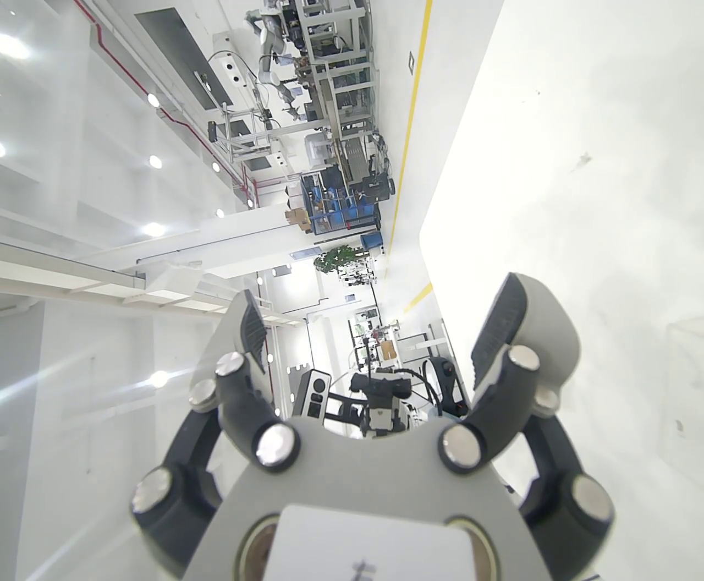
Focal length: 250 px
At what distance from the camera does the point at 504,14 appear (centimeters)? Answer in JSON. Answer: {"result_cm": 23}
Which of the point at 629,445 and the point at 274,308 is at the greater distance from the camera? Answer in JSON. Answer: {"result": "point at 274,308"}
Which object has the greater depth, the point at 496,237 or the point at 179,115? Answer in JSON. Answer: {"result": "point at 179,115"}
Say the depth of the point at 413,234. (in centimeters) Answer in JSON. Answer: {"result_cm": 328}
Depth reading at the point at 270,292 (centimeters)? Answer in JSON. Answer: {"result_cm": 689}
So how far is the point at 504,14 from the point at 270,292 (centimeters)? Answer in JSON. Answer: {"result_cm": 735}
